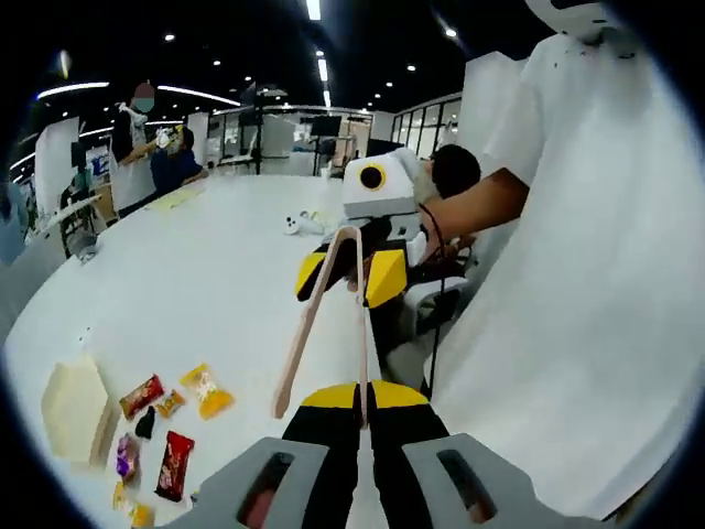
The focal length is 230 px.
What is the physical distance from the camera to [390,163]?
21.2 cm

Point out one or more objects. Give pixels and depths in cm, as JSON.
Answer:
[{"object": "white table", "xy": [209, 254], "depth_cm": 52.6}]

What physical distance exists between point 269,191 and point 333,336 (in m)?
1.036

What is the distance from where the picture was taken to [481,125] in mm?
1972

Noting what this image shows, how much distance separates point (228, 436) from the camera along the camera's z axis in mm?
191

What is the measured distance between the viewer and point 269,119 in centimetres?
482.2

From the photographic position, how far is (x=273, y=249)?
591mm

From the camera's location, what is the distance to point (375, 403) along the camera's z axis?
8.6cm

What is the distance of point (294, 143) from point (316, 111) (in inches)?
46.35

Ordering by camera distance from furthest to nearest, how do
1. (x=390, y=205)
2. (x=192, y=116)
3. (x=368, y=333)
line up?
1. (x=192, y=116)
2. (x=368, y=333)
3. (x=390, y=205)

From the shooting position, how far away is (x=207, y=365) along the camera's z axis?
268 millimetres

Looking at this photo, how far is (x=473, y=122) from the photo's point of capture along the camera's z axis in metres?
2.163

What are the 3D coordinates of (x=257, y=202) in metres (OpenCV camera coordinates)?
(-0.458, -0.317, 0.954)

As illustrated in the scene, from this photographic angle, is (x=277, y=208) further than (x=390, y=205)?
Yes

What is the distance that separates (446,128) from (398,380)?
5041 mm

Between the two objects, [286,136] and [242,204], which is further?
[286,136]

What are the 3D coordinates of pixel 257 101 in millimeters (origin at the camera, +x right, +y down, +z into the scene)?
(-801, -1346, 1352)

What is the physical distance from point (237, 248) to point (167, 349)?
1.173ft
